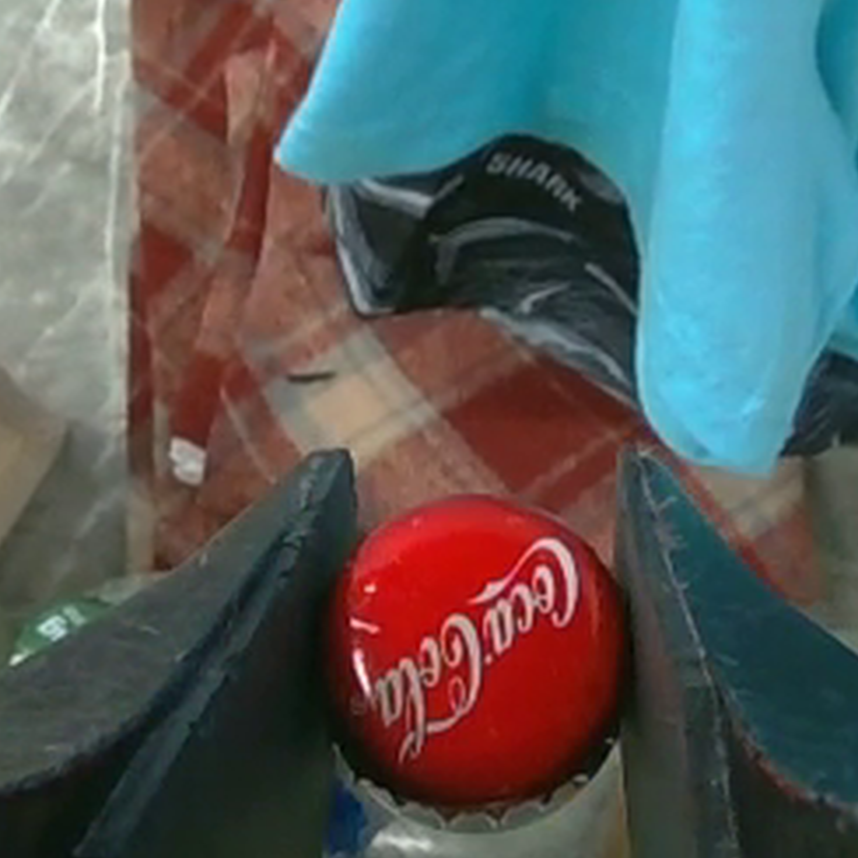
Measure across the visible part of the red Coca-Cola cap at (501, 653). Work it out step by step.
True size ≈ 2.0 cm
Opposite edges: (327, 653), (625, 653)
Apparent size = 625 - 327 = 298 px
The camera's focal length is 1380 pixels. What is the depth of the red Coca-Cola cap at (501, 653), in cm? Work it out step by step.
Depth = focal length · true size / apparent size = 1380 · 2.0 / 298 = 9.3 cm
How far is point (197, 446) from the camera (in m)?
0.434
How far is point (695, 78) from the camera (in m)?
0.218
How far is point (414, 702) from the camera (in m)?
0.088
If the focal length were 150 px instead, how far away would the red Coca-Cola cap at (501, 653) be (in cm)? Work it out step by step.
Depth = focal length · true size / apparent size = 150 · 2.0 / 298 = 1.0 cm
